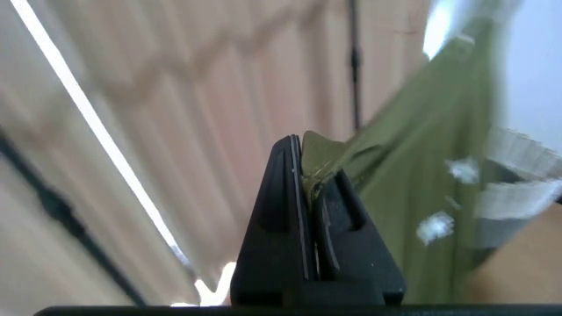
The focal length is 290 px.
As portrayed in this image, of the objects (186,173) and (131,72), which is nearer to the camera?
(131,72)

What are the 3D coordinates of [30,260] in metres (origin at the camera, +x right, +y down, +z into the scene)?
(-0.655, 0.272, 0.753)

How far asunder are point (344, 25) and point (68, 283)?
1206 mm

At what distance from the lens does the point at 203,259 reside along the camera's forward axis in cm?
106.3

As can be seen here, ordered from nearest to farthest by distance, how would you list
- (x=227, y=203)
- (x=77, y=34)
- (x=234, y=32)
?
(x=77, y=34) → (x=234, y=32) → (x=227, y=203)

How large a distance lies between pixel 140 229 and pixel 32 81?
19.19 inches

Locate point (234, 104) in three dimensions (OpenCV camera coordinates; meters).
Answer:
(-0.134, -0.167, 0.899)

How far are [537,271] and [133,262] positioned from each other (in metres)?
1.417

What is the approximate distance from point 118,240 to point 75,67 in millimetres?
505

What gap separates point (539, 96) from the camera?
1.150 m

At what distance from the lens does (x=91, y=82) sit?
686 millimetres

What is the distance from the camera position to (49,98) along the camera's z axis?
0.642 m

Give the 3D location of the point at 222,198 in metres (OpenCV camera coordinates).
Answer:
(-0.193, 0.144, 1.008)

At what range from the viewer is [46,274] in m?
0.789

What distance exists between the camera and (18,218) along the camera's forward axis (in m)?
0.697

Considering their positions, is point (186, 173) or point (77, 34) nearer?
point (77, 34)

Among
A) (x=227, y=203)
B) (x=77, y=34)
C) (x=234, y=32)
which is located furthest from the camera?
(x=227, y=203)

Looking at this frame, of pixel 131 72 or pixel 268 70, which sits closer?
pixel 131 72

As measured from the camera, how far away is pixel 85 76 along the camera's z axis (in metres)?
0.676

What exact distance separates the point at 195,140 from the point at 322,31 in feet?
1.838

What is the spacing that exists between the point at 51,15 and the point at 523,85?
5.278 feet

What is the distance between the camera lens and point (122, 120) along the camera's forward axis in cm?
75.0

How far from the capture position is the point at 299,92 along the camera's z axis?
1.018 meters
